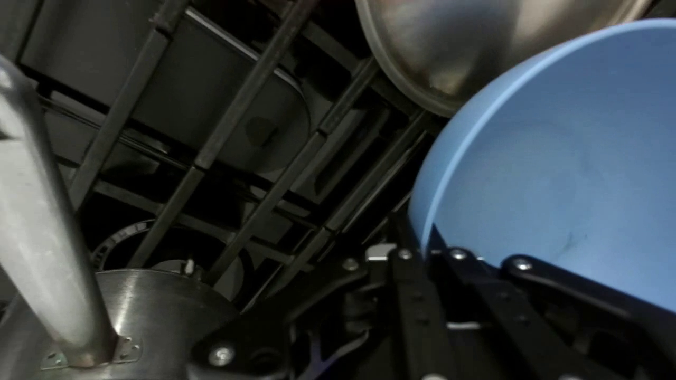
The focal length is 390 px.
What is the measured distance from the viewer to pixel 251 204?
0.289 meters

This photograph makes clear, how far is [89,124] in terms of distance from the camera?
244 mm

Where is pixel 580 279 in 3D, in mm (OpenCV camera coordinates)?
(70, 26, 113)

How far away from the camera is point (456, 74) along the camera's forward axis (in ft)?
0.772

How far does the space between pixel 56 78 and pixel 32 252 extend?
144 mm

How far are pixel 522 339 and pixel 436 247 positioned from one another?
56mm

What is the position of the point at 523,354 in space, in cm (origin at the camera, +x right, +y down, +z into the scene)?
(3.6, 3.2, 7.7)

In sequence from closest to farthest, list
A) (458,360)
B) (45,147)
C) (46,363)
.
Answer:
(458,360) < (45,147) < (46,363)

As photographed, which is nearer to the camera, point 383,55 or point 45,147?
point 45,147

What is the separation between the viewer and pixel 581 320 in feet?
0.341

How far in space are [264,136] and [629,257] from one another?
0.770 feet

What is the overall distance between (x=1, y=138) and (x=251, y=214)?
0.594ft

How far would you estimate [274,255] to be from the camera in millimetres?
310

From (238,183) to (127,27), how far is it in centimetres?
11.9

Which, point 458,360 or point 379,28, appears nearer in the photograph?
point 458,360

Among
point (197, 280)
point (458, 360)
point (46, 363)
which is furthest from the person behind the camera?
point (197, 280)

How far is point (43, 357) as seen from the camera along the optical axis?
19.7 centimetres

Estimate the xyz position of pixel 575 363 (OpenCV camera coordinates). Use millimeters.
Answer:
(44, 32, 73)

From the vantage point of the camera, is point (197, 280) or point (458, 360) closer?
point (458, 360)

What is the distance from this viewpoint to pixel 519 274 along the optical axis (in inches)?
4.56

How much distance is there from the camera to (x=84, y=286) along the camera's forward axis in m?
0.155

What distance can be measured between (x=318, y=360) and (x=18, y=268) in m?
0.111

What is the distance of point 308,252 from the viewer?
323 mm
